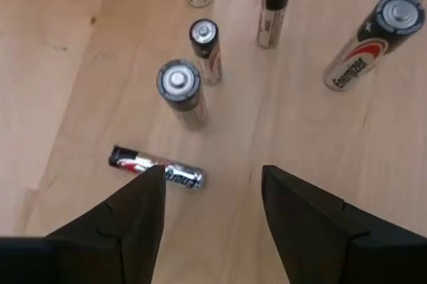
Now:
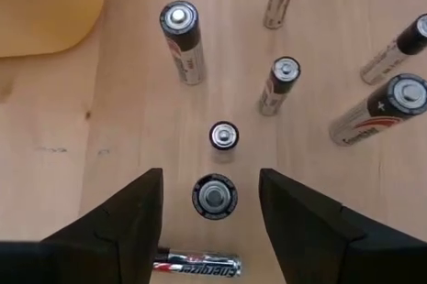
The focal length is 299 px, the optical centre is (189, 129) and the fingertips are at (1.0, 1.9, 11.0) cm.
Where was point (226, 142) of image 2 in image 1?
[204, 38]
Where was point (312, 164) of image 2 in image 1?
[299, 106]
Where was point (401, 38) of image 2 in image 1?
out of view
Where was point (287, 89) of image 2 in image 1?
[281, 4]
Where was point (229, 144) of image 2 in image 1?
[207, 40]
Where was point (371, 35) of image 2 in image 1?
out of view
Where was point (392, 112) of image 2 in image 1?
[378, 32]
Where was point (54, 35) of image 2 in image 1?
out of view
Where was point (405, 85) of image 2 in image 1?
[395, 5]
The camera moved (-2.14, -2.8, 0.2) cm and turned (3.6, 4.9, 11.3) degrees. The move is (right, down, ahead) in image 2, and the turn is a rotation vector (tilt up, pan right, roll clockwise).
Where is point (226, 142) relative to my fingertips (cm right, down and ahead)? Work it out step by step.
Match in image 1: (204, 38)
Lens distortion: small
Without the rotation = (204, 38) rotated by (-3.6, -4.9, -11.3) degrees = (163, 59)
Parallax in y = 59 - 142 = -83 px
Pixels from centre = 59 - 129 = -70 px
Depth = (focal length * move down - pixels from centre * move ahead) / parallax = (299 * (-2.8) - (-70) * 0.2) / (-83) = (-837.2 - (-14)) / (-83) = -823.2 / (-83) = 9.9 cm
Right of the camera = (x - centre x) * depth / focal length = (226 - 189) * 9.9 / 299 = 1.2 cm
Down from the camera = (y - centre y) * depth / focal length = (142 - 129) * 9.9 / 299 = 0.4 cm
Offset = (right, down, depth) - fingertips = (1.2, 0.4, 9.9) - (1.0, 1.9, 11.0) = (0.2, -1.5, -1.1) cm
Between the fingers? maybe
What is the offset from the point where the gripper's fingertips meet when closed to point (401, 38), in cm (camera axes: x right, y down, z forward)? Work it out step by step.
Match in image 1: out of view, so can't triangulate
Estimated depth ~ 10.9 cm
Right of the camera = (x - centre x) * depth / focal length = (401 - 189) * 10.9 / 299 = 7.7 cm
Down from the camera = (y - centre y) * depth / focal length = (38 - 129) * 10.9 / 299 = -3.3 cm
Offset = (right, down, depth) - fingertips = (7.7, -3.3, 10.9) - (1.0, 1.9, 11.0) = (6.7, -5.2, -0.1) cm
Between the fingers? no
